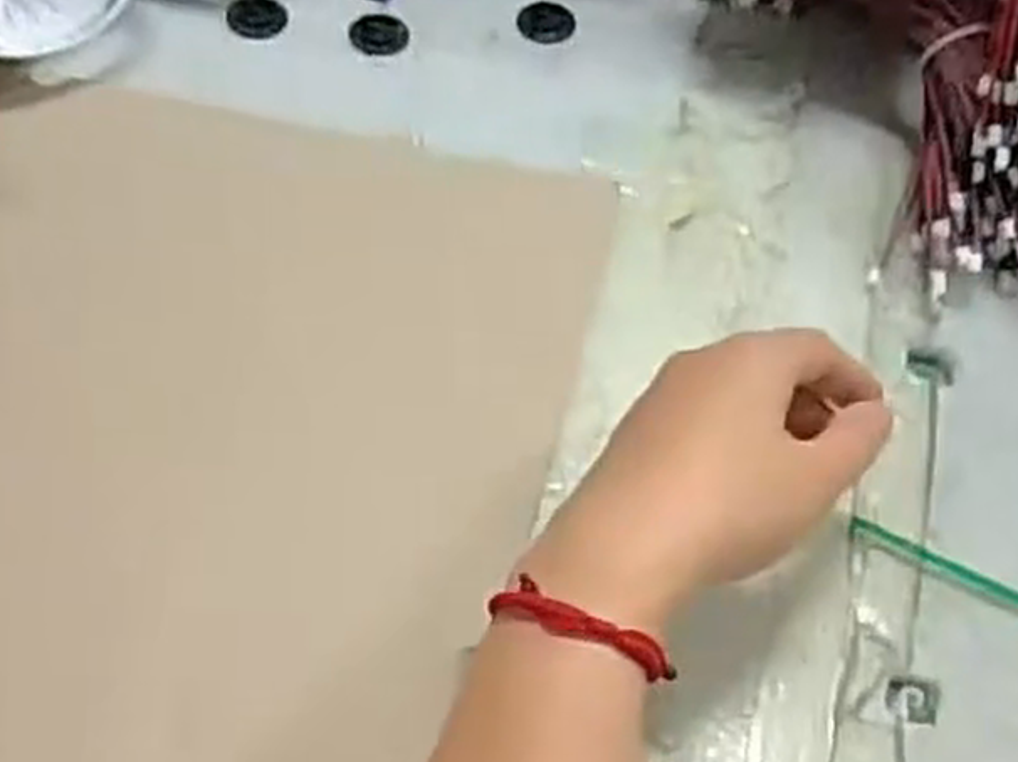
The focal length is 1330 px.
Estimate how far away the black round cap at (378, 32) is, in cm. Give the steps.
Opposite edges: (348, 34), (409, 34)
Actual size ≈ 2.7 cm
Apparent size = 409 - 348 = 61 px
Distance = focal length * actual size / apparent size = 1330 * 2.7 / 61 = 58.9 cm
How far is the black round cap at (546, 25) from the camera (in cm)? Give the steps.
Opposite edges: (515, 22), (576, 22)
Actual size ≈ 2.7 cm
Apparent size = 576 - 515 = 61 px
Distance = focal length * actual size / apparent size = 1330 * 2.7 / 61 = 58.9 cm
